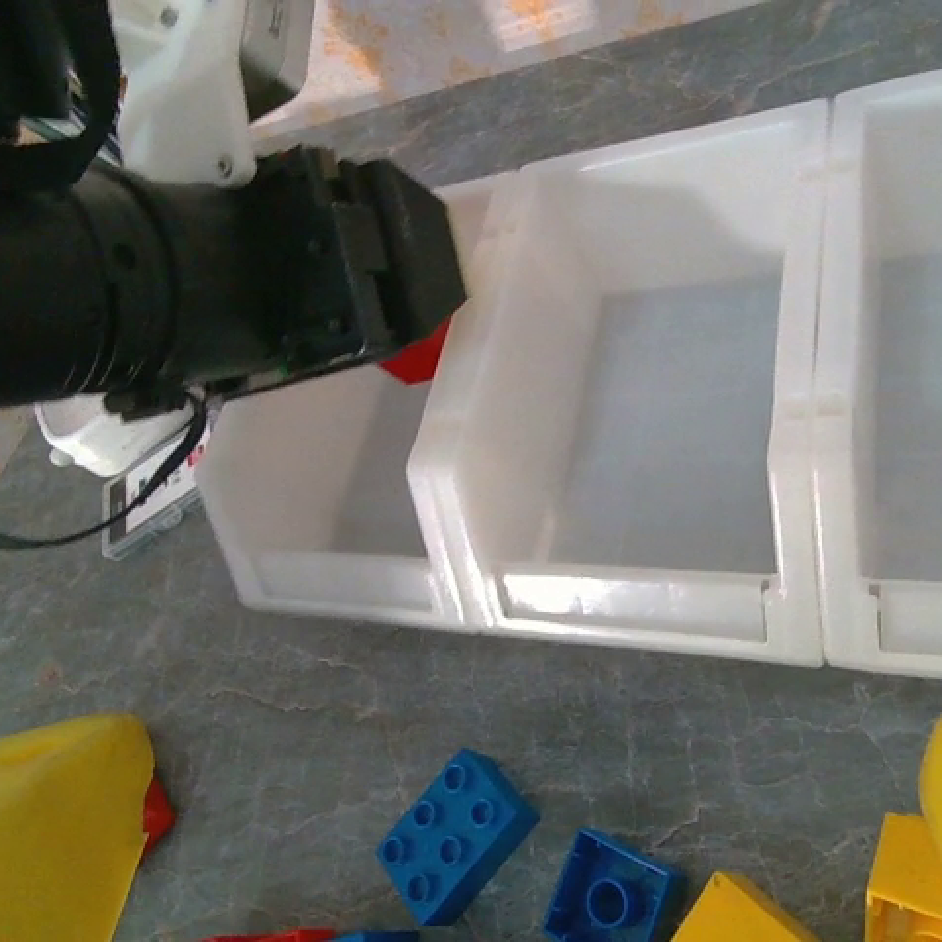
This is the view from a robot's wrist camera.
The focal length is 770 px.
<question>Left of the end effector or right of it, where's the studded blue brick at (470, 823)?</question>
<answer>left</answer>
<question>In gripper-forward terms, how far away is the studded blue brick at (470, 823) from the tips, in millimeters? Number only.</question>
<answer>107</answer>
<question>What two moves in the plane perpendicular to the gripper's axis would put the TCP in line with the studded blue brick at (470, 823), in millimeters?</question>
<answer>left: 22 and down: 145</answer>
